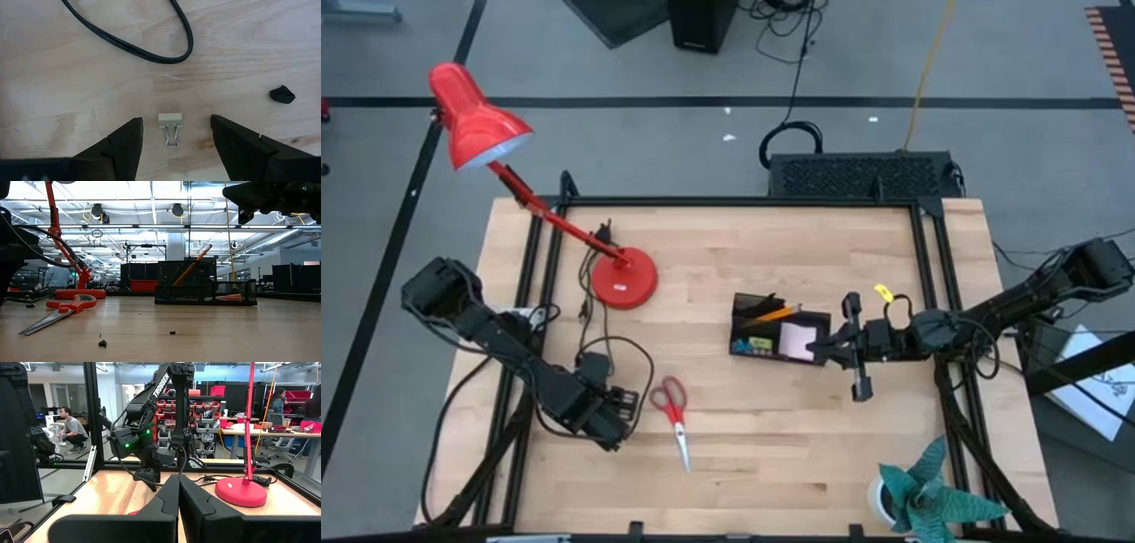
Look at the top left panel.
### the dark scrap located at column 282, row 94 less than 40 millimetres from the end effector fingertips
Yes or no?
no

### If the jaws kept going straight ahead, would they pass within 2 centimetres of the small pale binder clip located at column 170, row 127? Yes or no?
yes

